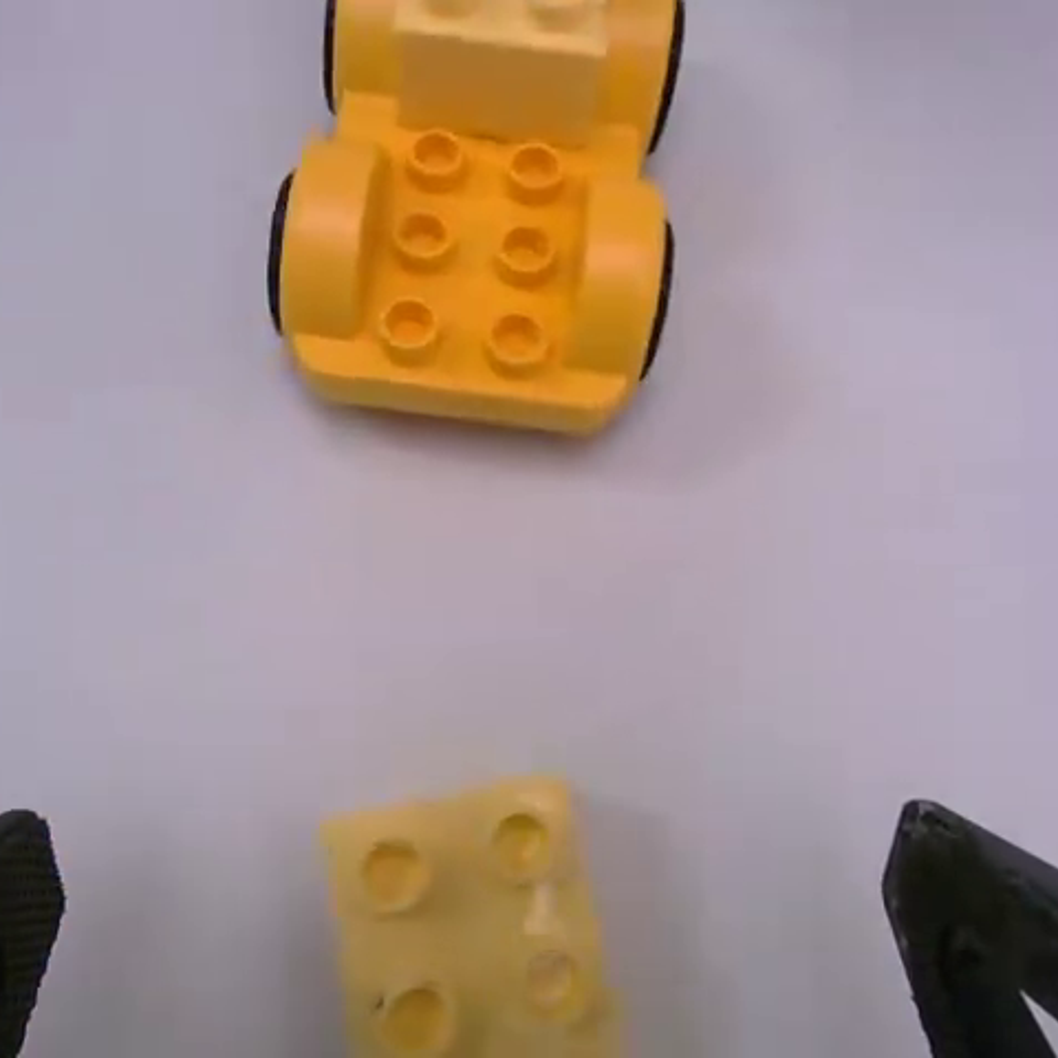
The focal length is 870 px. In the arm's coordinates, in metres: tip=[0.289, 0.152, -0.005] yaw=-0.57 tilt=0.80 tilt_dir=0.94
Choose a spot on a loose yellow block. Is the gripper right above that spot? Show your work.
Loose yellow block: at (472, 929)
Where the gripper would land: (462, 855)
Gap right in the image: about 0.002 m
Gap up in the image: about -0.008 m
Image right, in the arm's axes = (cos(yaw), sin(yaw)) = (cos(-0.57), sin(-0.57)) = (0.842, -0.540)
Image up, in the arm's axes = (-sin(yaw), cos(yaw)) = (0.540, 0.842)
Move = gap right * image right + gap up * image up = 0.002 * (0.842, -0.540) + (-0.008) * (0.540, 0.842) = (-0.003, -0.008) m
Target = tip + move = (0.289, 0.152) + (-0.003, -0.008) = (0.286, 0.144) m
Length of the move = sqrt((-0.003)^2 + (-0.008)^2) = 0.009 m
Lined up (within 0.02 m)? 0.009 < 0.02, so yes
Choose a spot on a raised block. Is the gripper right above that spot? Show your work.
Raised block: at (505, 76)
Where the gripper would land: (462, 855)
Gap right in the image: about 0.006 m
Gap up in the image: about 0.112 m
Image right, in the arm's axes = (cos(yaw), sin(yaw)) = (cos(-0.57), sin(-0.57)) = (0.842, -0.540)
Image up, in the arm's axes = (-sin(yaw), cos(yaw)) = (0.540, 0.842)
Move = gap right * image right + gap up * image up = 0.006 * (0.842, -0.540) + 0.112 * (0.540, 0.842) = (0.066, 0.091) m
Target = tip + move = (0.289, 0.152) + (0.066, 0.091) = (0.355, 0.243) m
Length of the move = sqrt(0.066^2 + 0.091^2) = 0.112 m
Lined up (within 0.02 m)? 0.112 >= 0.02, so no
